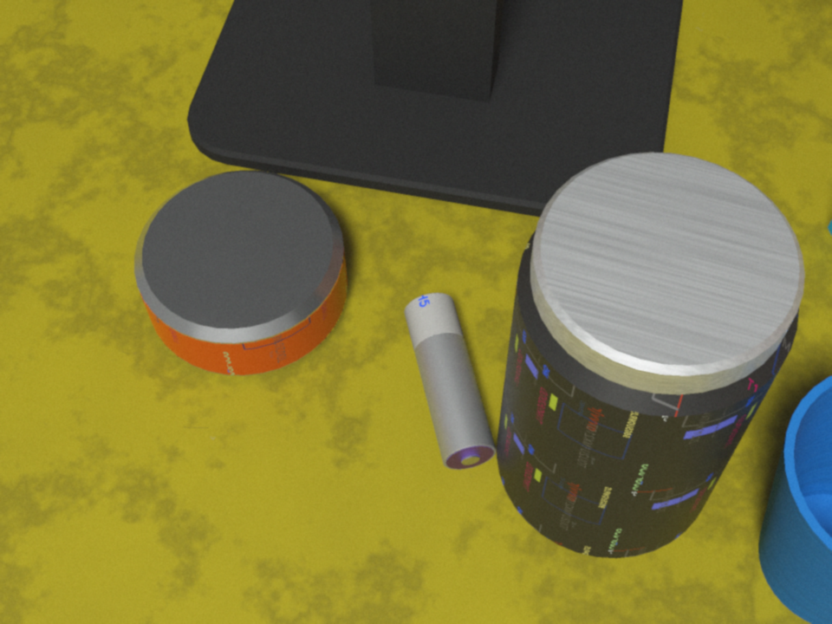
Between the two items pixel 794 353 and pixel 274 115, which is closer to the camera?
pixel 794 353

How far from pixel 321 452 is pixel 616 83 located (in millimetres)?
227

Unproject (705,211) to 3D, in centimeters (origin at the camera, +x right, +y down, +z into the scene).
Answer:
(8.4, -2.9, 33.2)

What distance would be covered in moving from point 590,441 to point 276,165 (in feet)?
0.761

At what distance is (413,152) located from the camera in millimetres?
516

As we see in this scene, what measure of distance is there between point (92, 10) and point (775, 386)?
37.9 cm

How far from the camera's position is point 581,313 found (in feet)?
1.031

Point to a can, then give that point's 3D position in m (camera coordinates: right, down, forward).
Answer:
(242, 272), at (-0.069, -0.016, 0.453)

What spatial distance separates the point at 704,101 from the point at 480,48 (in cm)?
11.7

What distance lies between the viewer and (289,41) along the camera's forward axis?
1.813 feet

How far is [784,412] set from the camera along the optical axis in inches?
18.01

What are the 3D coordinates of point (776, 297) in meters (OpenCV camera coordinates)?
(0.100, -0.004, 0.316)

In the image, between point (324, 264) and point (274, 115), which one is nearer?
point (324, 264)

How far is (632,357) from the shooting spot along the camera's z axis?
30.7 centimetres

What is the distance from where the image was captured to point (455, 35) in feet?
1.639

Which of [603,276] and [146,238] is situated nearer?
[603,276]

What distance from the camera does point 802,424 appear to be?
37.3 centimetres

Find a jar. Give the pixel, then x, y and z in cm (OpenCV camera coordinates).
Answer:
[641,347], at (6.1, 1.0, 30.8)

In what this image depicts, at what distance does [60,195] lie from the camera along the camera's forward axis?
517 millimetres
